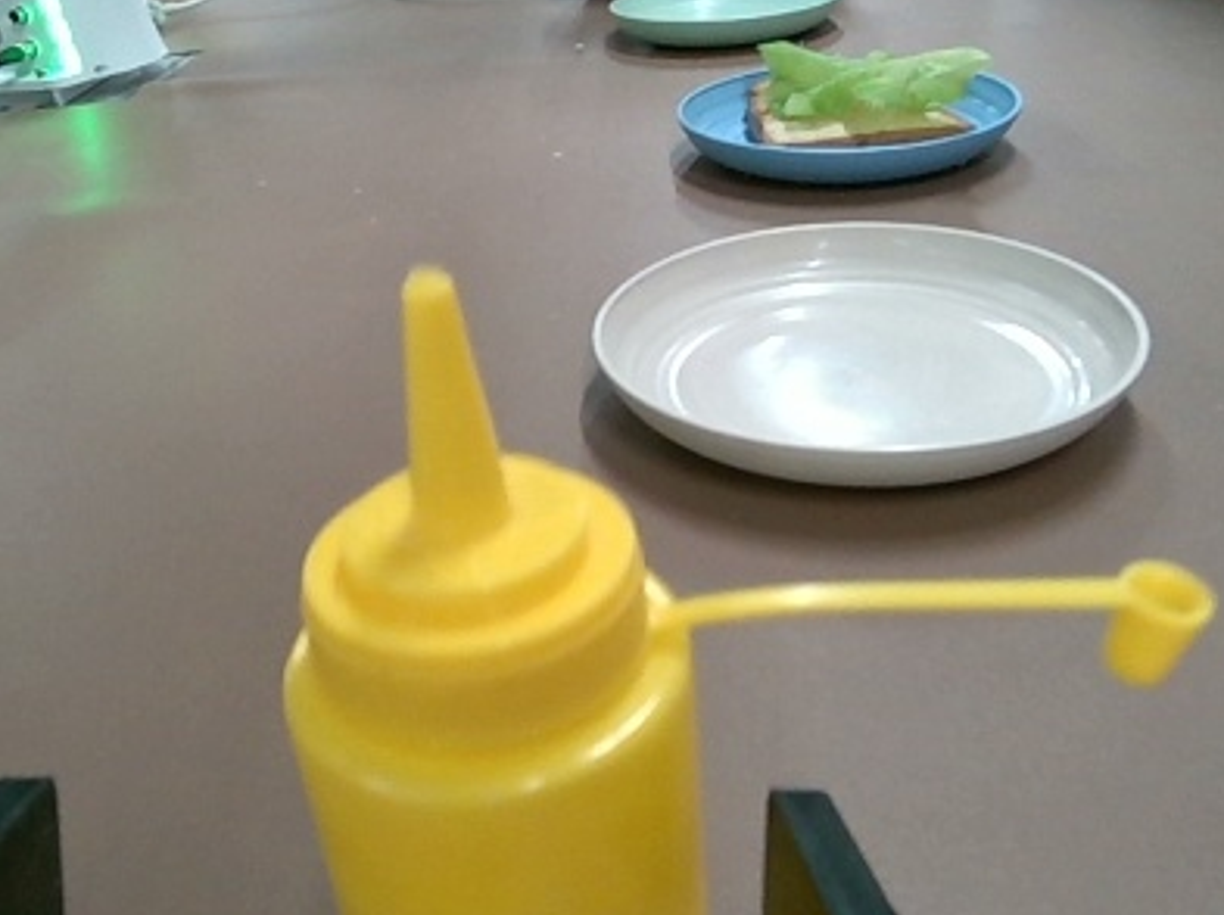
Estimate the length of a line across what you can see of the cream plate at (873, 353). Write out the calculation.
Actual span: about 19.4 cm
Opposite edges: (596, 353), (1147, 353)
Span in the image = 1147 - 596 = 551 px
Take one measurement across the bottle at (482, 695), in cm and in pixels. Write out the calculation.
Actual span: about 4.4 cm
Opposite edges: (288, 706), (689, 685)
Span in the image = sqrt((689 - 288)^2 + (706 - 685)^2) = 402 px
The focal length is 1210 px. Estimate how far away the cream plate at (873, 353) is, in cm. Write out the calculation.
Distance from the camera = focal length * actual span / span in the image = 1210 * 19.4 / 551 = 42.6 cm
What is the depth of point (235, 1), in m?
1.455
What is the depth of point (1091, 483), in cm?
38.7
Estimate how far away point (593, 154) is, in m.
0.766
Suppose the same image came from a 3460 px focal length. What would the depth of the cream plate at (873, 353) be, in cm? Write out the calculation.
Distance from the camera = focal length * actual span / span in the image = 3460 * 19.4 / 551 = 121.8 cm
